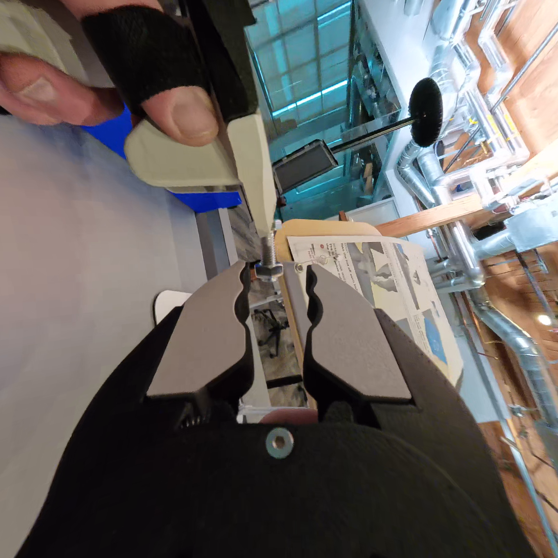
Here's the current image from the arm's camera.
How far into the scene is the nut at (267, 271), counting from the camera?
About 0.14m from the camera.
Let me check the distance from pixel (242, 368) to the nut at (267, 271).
That's roughly 0.08m.
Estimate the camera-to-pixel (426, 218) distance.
It's roughly 2.53m from the lens.
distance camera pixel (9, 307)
Roughly 0.16m.
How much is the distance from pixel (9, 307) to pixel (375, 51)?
Looks like 5.40m.
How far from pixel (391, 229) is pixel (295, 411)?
Looks like 2.83m.
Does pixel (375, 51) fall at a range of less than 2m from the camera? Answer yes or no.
No
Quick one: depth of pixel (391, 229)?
That's 2.60m.
